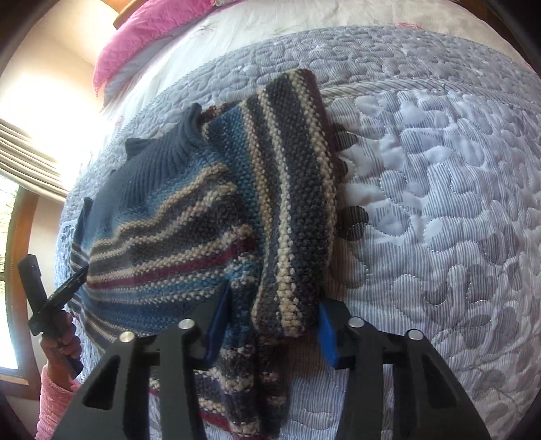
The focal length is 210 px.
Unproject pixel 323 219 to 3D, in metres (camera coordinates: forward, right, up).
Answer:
(0.099, 0.026, 0.006)

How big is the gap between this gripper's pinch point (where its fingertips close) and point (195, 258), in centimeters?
5.4

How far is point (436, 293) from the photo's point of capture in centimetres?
8.3

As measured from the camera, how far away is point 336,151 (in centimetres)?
12.6

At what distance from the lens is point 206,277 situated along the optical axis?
126 millimetres

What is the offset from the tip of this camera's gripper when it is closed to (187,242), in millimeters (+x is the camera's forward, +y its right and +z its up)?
(8, -59, 28)

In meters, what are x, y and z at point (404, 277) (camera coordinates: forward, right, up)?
(0.095, 0.073, -0.026)

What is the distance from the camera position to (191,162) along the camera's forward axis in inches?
5.87

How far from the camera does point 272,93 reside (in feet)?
0.396

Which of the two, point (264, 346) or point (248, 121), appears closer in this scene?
point (264, 346)

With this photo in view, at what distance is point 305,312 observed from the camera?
8.9cm

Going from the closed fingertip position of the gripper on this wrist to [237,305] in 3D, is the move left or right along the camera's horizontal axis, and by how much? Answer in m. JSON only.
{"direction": "left", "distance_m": 0.019}

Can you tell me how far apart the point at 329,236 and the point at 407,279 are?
0.052 meters

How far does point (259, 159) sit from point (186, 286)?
0.097m

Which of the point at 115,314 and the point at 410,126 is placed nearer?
the point at 410,126

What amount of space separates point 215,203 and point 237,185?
0.75 inches

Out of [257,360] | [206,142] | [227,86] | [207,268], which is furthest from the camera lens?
[227,86]

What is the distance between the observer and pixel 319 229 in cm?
9.8

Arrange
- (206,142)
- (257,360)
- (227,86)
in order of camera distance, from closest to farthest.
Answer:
(257,360)
(206,142)
(227,86)

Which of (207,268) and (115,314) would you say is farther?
(115,314)

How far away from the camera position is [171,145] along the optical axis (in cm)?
16.5

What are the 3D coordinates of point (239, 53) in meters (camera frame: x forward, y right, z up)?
(0.195, -0.041, 0.231)

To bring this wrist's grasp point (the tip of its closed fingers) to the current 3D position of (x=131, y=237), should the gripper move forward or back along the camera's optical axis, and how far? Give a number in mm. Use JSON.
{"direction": "forward", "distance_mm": 25}

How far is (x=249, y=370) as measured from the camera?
97 millimetres

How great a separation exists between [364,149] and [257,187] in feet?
0.246

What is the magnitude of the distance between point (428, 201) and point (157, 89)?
46.8 centimetres

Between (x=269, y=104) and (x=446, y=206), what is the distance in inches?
5.14
